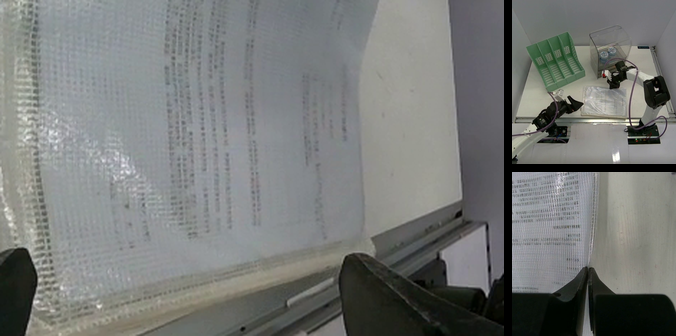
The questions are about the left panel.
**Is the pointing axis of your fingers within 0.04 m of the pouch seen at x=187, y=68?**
no

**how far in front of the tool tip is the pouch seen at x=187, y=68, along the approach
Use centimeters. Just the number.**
16.6

